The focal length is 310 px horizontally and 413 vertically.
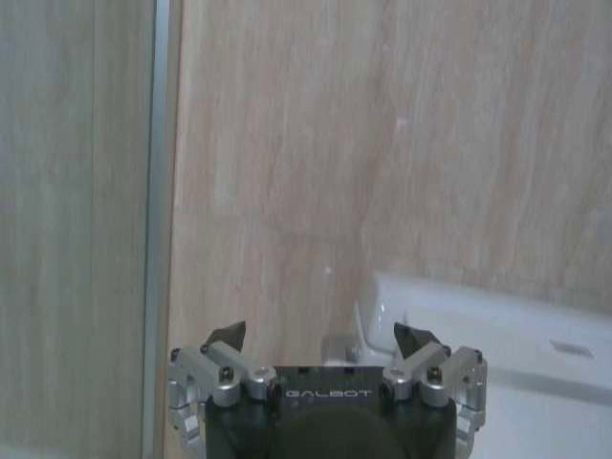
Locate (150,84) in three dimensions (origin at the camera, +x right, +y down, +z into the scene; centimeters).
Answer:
(-27.5, -19.4, 54.3)

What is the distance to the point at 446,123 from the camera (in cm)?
53.0

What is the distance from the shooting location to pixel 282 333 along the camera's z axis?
611mm

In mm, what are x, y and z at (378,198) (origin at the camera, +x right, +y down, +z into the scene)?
(124, -46, 551)

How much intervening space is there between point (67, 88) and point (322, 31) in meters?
0.454

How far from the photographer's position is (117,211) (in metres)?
0.568

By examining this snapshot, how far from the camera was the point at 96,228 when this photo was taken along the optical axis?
1.876 feet

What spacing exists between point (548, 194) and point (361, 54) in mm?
383

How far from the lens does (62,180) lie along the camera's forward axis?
0.564 metres

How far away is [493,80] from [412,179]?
0.181m

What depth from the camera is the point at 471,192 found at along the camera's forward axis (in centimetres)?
54.9

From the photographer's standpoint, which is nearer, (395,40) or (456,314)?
(456,314)

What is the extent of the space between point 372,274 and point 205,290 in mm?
326

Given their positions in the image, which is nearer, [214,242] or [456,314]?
[456,314]

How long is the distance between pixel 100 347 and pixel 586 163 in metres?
0.923

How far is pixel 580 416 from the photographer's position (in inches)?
11.01

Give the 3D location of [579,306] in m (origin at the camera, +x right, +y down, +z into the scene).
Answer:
(0.509, 0.104, 0.573)

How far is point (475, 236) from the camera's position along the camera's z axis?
56.0 centimetres

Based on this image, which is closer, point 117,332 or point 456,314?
point 456,314

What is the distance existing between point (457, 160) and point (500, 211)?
0.109 meters

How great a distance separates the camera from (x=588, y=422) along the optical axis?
277 millimetres
